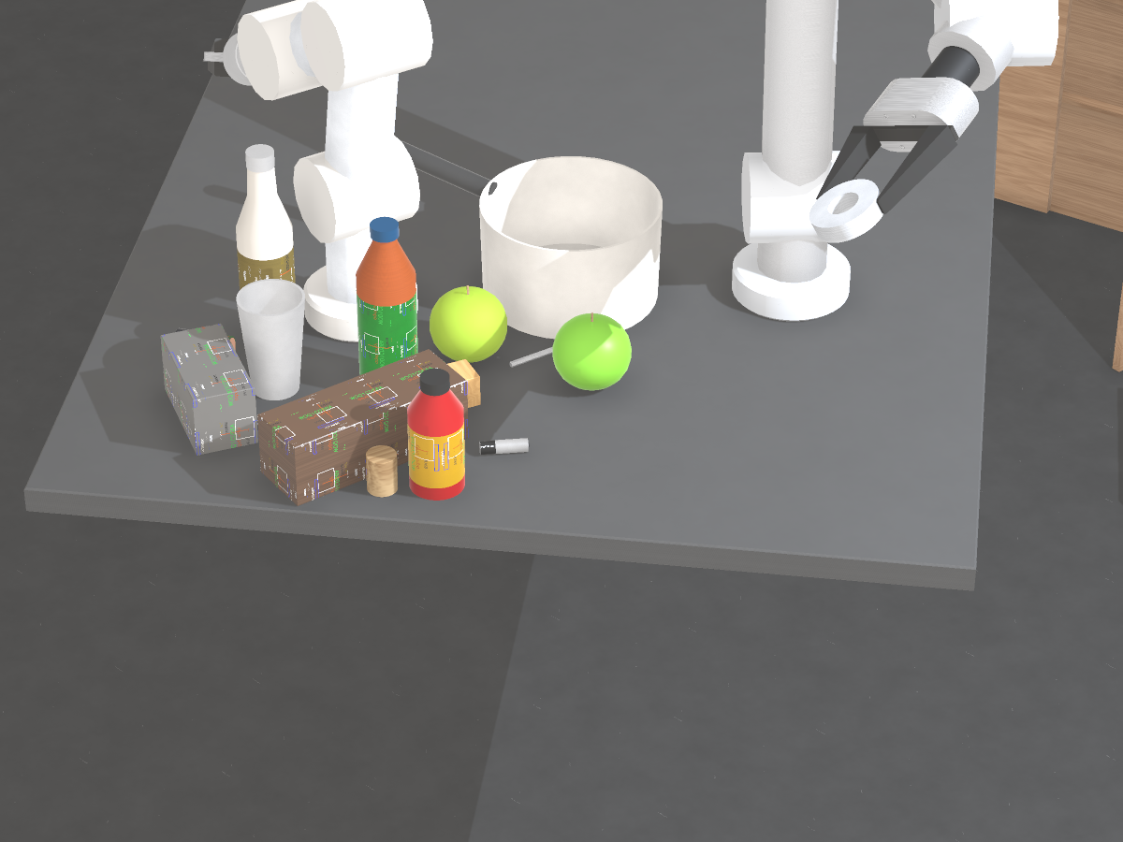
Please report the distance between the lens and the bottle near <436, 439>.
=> I'd estimate 325cm.
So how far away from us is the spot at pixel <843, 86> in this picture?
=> Somewhere near 399cm.
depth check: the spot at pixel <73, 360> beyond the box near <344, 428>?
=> yes
